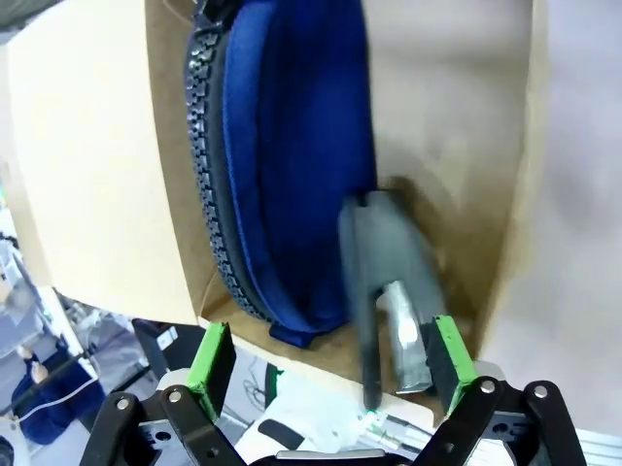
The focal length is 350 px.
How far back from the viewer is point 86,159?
8.04 inches

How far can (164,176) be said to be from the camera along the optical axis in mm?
198

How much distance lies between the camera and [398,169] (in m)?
0.21

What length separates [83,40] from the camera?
0.16 metres

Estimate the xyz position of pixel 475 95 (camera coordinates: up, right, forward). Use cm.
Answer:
(7.8, 8.8, 16.4)

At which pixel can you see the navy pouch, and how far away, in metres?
(292, 146), 0.172 metres

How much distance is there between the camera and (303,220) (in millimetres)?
189

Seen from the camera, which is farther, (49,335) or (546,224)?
(49,335)

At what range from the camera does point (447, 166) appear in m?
0.19

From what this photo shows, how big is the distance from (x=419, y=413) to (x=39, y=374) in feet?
7.54

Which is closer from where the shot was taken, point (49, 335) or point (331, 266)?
point (331, 266)

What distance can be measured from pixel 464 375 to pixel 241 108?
136mm

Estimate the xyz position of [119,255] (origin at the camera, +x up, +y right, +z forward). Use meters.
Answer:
(-0.010, -0.140, 0.233)

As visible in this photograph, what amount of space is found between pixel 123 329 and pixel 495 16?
2574 mm

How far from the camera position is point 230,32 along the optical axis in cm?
13.2

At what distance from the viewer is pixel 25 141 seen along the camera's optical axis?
0.22 metres

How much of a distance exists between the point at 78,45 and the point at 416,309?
26.6 cm

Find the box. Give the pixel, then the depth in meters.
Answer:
(96,193), 0.215 meters

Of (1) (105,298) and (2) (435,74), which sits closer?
(2) (435,74)
